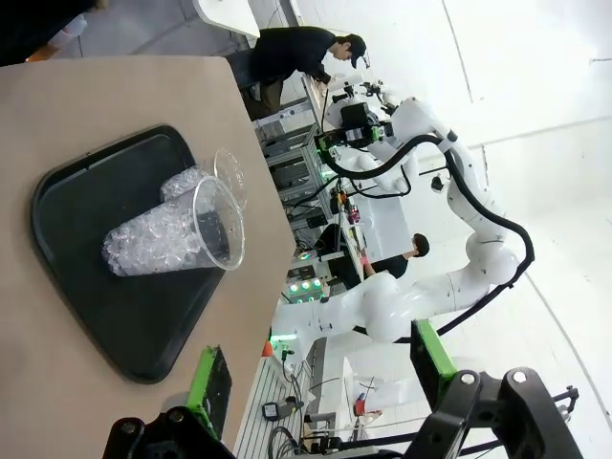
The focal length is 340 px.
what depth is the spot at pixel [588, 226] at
10.6 ft
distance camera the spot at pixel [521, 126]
11.1 ft
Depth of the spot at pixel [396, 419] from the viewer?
7.3 ft
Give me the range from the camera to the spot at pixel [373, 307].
2.9 ft
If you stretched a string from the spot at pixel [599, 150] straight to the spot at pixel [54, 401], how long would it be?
17.0 ft
